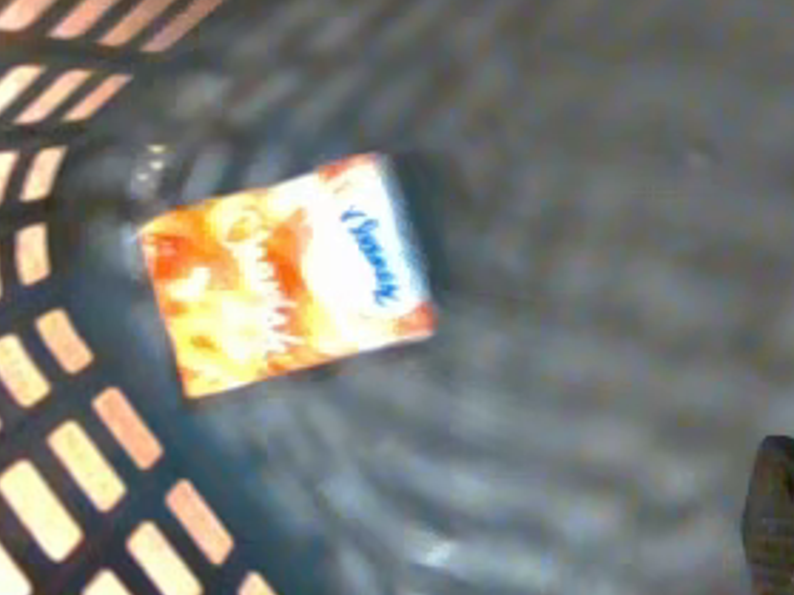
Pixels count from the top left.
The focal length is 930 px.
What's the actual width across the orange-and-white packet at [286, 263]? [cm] 5.3 centimeters
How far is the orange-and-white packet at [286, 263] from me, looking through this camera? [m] 0.264 meters
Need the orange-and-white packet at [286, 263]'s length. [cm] 7.7 centimeters
